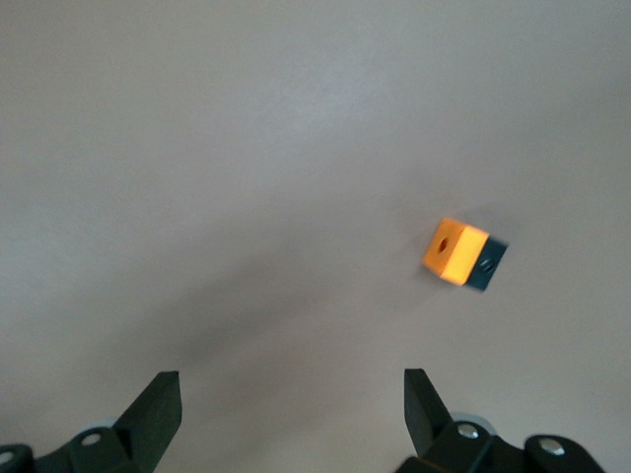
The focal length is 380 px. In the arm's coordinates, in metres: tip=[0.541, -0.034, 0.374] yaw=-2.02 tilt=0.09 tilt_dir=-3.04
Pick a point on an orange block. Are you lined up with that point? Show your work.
Orange block: pixel (456, 245)
Going straight down, the gripper lands at: (294, 229)
Offset right in the image ≈ 0.204 m
Offset up in the image ≈ -0.014 m
Image right, in the arm's axes = (cos(yaw), sin(yaw)) = (cos(-2.02), sin(-2.02)) = (-0.434, -0.901)
Image up, in the arm's axes = (-sin(yaw), cos(yaw)) = (0.901, -0.434)
Move = offset right × image right + offset up × image up = 0.204 × (-0.434, -0.901) + (-0.014) × (0.901, -0.434) = (-0.101, -0.178) m
New position = tip + move = (0.541, -0.034) + (-0.101, -0.178) = (0.440, -0.212) m
Length of the move = √((-0.101)² + (-0.178)²) = 0.205 m
Lined up (within 0.02 m)? 0.205 ≥ 0.02, so no
